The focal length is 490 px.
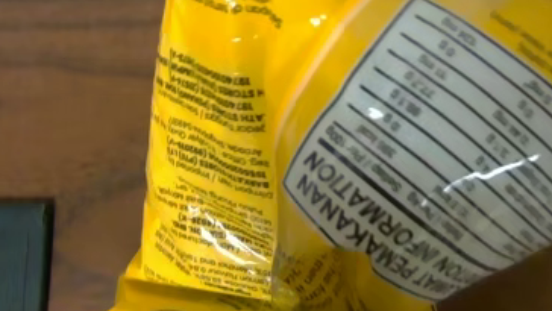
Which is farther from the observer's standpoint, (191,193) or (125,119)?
(125,119)

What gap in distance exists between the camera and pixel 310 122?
71 millimetres

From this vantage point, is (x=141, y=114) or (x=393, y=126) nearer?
(x=393, y=126)

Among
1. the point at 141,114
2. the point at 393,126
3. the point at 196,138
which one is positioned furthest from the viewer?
the point at 141,114

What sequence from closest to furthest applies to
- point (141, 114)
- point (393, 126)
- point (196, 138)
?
point (393, 126), point (196, 138), point (141, 114)

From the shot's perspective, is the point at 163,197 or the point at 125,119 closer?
the point at 163,197

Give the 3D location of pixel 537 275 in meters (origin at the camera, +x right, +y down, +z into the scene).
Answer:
(0.060, 0.028, 0.108)

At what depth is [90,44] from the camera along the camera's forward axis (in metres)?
0.148

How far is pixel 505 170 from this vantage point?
0.203 ft

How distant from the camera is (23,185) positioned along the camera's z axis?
15.1cm

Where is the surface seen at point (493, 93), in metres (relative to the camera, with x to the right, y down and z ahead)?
(0.028, -0.008, 0.061)

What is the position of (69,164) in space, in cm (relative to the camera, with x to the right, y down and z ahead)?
(-5.7, 0.2, 14.7)

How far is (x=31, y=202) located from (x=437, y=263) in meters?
0.122

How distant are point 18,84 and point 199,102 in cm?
9.1

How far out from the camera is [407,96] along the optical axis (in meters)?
0.064

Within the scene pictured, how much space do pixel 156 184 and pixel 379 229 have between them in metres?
0.048

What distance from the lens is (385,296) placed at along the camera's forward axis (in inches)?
2.95

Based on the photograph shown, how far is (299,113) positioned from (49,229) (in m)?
0.103

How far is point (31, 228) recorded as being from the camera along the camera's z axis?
0.148 meters

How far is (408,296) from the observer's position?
74 mm

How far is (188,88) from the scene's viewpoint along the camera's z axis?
8.8cm

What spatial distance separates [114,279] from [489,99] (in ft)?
0.373
